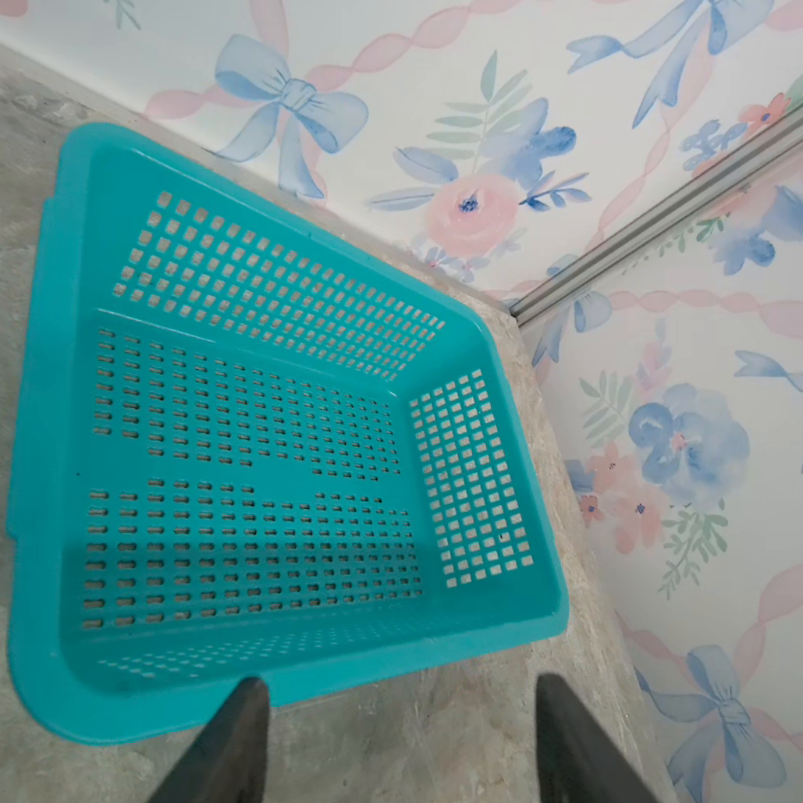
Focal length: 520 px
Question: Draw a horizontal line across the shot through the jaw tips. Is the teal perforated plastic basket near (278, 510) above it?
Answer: Yes.

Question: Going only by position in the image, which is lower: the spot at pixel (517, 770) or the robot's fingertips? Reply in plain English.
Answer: In the image, the spot at pixel (517, 770) appears lower than the robot's fingertips.

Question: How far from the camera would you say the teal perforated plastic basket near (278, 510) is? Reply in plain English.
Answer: I'd say 36 cm.

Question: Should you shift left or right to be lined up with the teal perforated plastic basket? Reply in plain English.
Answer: Pretty sure it's left.

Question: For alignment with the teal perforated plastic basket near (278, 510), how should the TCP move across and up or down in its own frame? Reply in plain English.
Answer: Go 9 cm left and 14 cm down.

